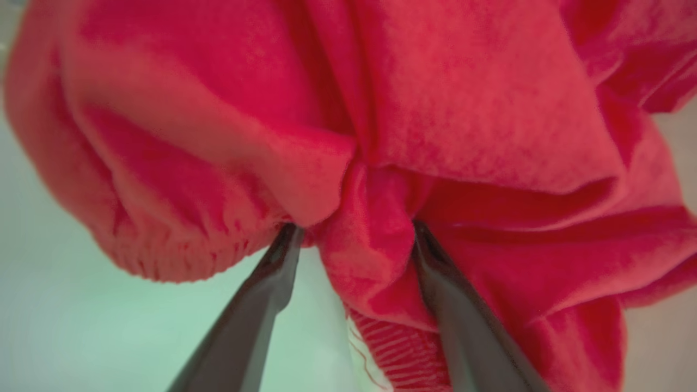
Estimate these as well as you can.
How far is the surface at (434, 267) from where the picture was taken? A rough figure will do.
0.08 meters
